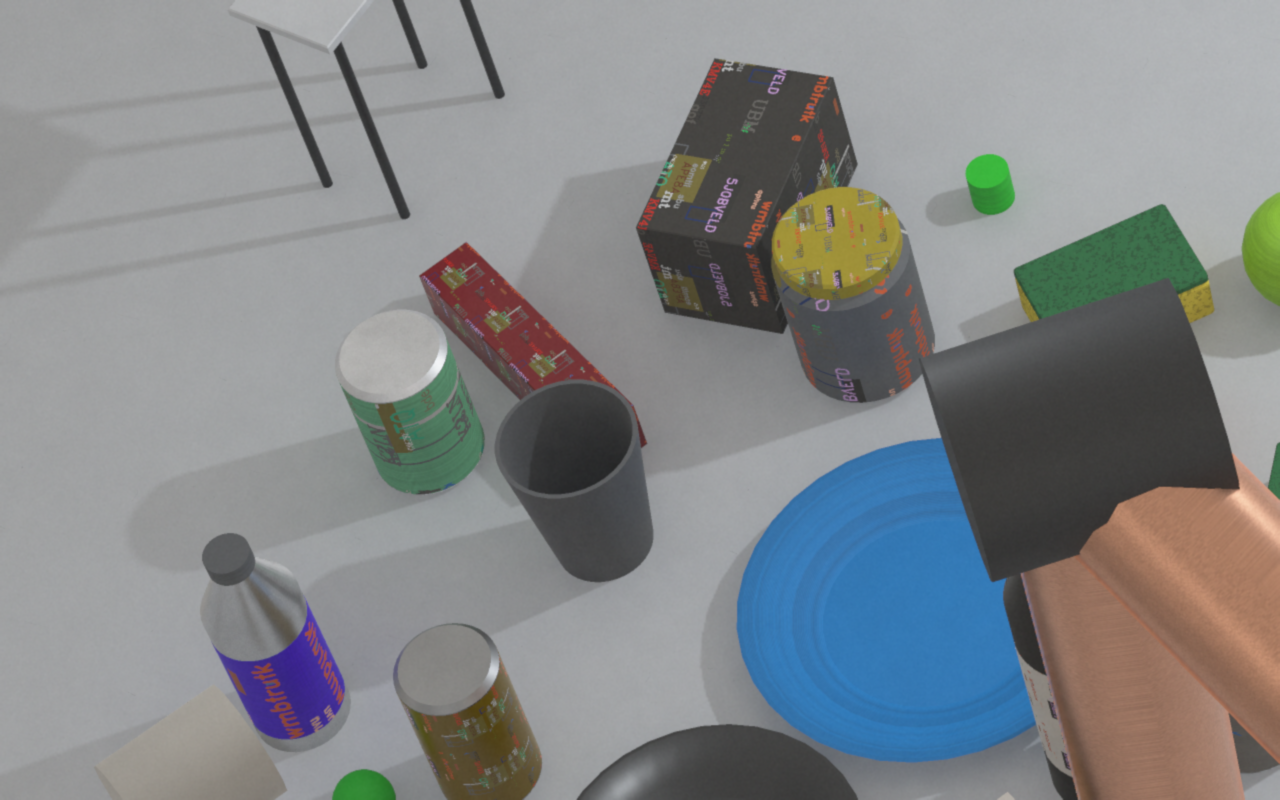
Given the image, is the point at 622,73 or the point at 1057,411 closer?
the point at 1057,411

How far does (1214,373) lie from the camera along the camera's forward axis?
10.135ft

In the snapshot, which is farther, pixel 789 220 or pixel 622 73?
pixel 622 73

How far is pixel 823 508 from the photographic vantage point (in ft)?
10.075

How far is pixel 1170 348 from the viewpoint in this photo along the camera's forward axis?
2.181m

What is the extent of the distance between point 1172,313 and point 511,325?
3.407 feet

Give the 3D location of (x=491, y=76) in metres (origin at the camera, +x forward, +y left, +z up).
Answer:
(3.341, 0.102, 0.222)

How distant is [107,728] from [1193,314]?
2.434ft

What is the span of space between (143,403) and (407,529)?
0.750 feet

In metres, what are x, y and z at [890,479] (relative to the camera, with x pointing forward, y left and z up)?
(3.075, -0.158, -0.050)

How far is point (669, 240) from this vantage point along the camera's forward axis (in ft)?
10.303

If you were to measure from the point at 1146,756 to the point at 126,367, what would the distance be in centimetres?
107.8

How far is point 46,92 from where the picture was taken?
136.03 inches

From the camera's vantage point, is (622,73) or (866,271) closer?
(866,271)

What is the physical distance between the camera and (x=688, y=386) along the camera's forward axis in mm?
3174

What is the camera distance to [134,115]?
11.232 ft

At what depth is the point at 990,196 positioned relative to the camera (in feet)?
10.464

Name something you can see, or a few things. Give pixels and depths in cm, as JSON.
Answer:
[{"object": "can", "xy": [467, 714], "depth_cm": 291.7}]
